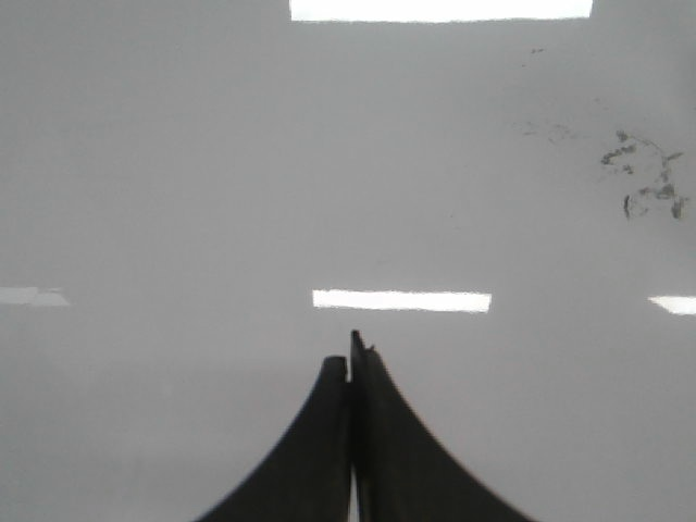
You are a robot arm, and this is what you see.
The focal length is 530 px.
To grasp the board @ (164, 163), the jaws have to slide left.
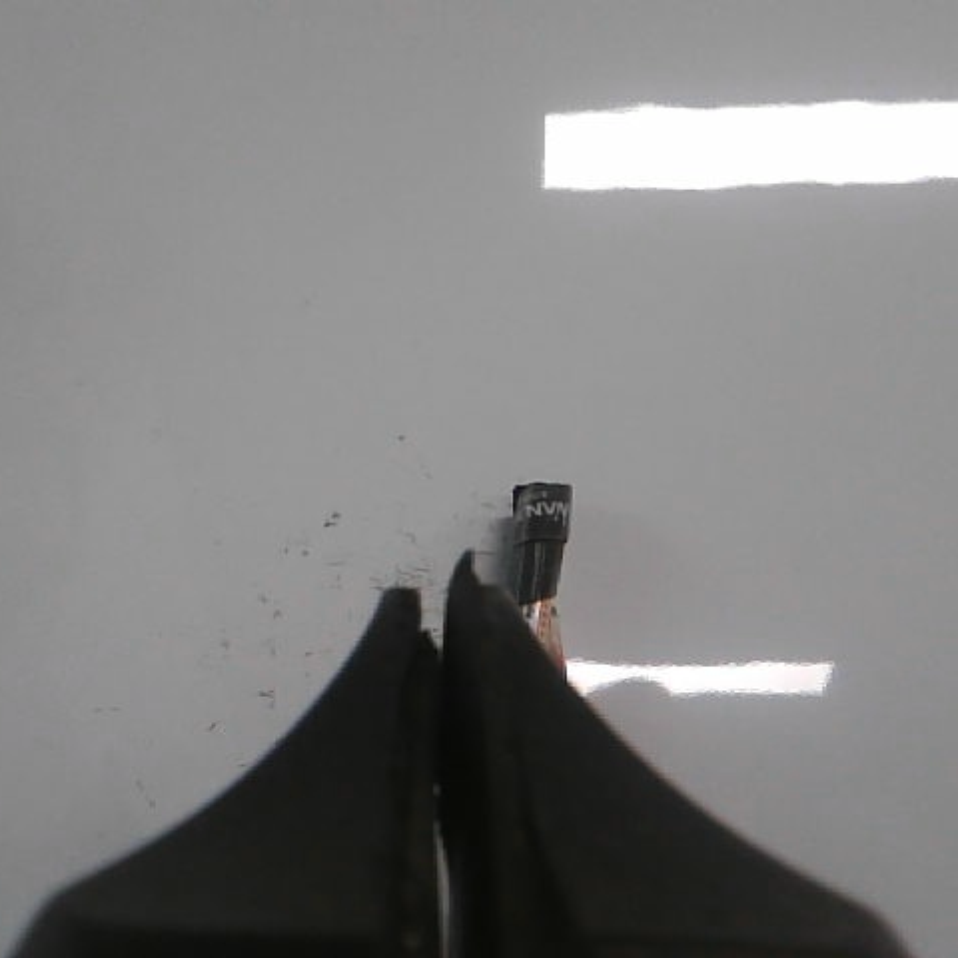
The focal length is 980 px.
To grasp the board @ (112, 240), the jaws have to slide left.
